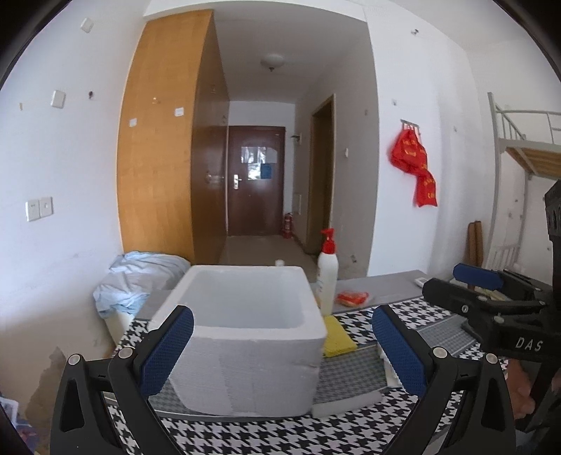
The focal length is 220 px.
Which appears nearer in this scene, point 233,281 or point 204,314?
point 204,314

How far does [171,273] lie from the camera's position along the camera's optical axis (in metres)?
1.180

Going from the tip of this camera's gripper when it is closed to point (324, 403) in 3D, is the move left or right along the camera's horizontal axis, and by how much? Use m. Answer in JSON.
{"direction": "right", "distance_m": 0.063}

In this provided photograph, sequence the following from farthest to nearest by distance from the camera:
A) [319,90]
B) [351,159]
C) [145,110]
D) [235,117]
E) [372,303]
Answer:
[235,117], [319,90], [351,159], [145,110], [372,303]

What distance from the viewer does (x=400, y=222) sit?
149.2 centimetres

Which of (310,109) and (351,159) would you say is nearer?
(351,159)

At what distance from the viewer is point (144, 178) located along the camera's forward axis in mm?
1200

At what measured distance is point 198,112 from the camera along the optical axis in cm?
126.8

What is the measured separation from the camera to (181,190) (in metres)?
1.279

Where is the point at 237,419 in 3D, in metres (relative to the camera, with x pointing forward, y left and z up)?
(0.219, 0.062, -0.243)

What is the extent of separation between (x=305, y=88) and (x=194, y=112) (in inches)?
94.28

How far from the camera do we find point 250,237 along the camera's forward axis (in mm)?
3957

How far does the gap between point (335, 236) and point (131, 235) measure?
1863 mm

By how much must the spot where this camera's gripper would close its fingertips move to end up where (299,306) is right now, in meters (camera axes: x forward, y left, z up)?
(0.114, -0.021, -0.039)

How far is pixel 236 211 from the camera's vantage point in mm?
3874

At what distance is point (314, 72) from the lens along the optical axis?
85.88 inches

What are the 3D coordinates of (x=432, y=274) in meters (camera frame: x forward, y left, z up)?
(1.722, -1.459, -0.299)

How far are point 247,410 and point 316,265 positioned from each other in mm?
2588

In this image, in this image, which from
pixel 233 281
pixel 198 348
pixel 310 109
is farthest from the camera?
pixel 310 109

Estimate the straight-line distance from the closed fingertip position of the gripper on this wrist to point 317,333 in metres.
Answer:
0.084

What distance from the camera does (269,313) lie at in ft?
1.132

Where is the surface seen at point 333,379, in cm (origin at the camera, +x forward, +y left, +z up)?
(29.7, -8.4, -22.4)

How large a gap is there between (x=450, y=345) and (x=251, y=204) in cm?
380.4

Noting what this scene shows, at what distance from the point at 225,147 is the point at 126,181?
8.082 ft

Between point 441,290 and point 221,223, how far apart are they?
310.1 cm

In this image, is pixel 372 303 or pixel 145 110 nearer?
pixel 372 303

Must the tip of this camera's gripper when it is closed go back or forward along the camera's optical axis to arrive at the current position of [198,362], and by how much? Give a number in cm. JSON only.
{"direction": "forward", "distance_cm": 5.3}
